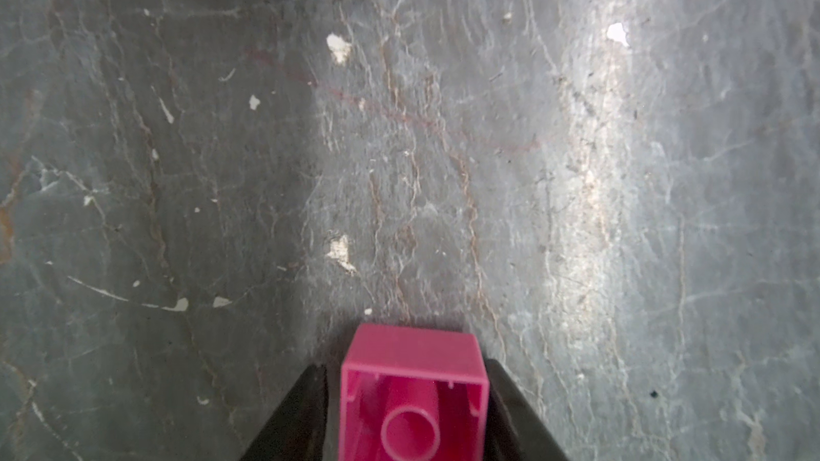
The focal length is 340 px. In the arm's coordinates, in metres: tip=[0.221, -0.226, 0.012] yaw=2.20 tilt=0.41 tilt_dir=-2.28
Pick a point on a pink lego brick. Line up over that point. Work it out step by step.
Pink lego brick: pixel (413, 385)
Spot straight below the gripper: (400, 387)
Error right in the image ≈ 0.004 m
Error up in the image ≈ 0.011 m
Image right, in the arm's axes = (cos(yaw), sin(yaw)) = (cos(2.20), sin(2.20)) = (-0.589, 0.808)
Image up, in the arm's axes = (-sin(yaw), cos(yaw)) = (-0.808, -0.589)
Move = error right × image right + error up × image up = 0.004 × (-0.589, 0.808) + 0.011 × (-0.808, -0.589) = (-0.011, -0.003) m
Goal = tip + move = (0.221, -0.226) + (-0.011, -0.003) = (0.210, -0.229) m
Distance to move = √((-0.011)² + (-0.003)²) = 0.011 m
Lined up before moving (within 0.02 m)? 0.011 < 0.02, so yes
